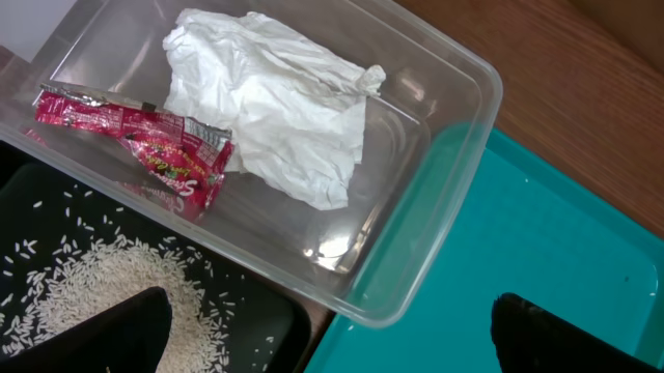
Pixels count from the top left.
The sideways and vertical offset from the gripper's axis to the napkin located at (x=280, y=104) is 4 cm to the left and 1 cm up.
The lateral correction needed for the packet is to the left.
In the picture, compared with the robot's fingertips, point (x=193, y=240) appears higher.
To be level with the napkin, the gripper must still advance 21 cm.
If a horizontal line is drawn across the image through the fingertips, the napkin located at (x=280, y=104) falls above it.
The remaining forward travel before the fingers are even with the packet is 18 cm.
